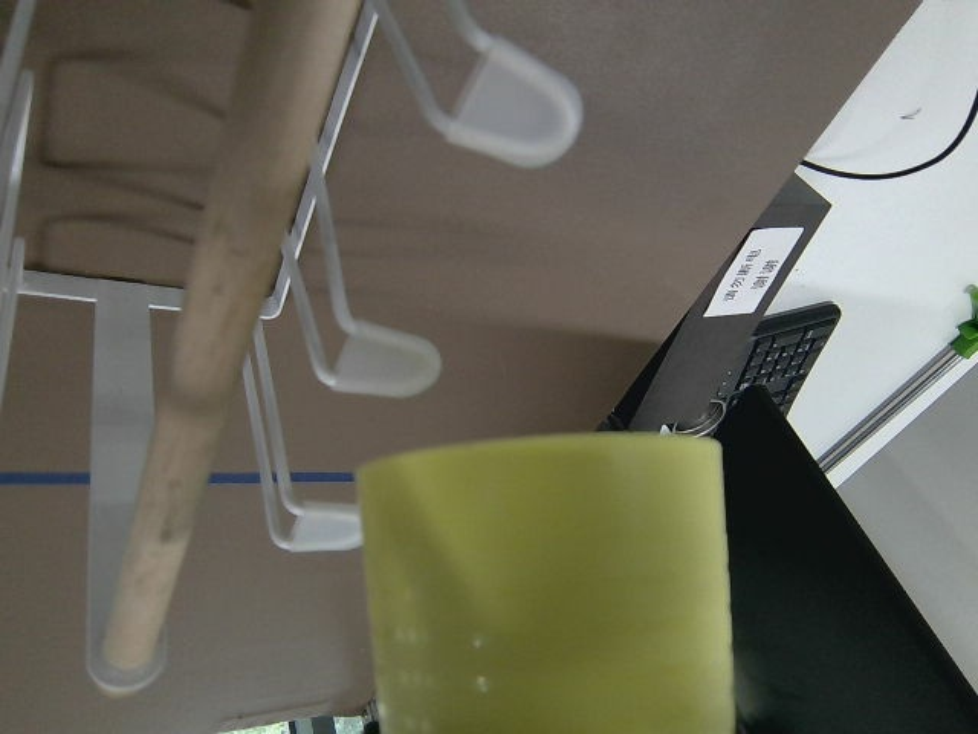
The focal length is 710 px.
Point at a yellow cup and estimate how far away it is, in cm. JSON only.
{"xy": [547, 584], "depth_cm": 10.2}
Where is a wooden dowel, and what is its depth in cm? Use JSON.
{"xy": [300, 37], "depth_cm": 9.5}
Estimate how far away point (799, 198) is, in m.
0.489
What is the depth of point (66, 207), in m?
0.275
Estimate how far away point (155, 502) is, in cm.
15.0
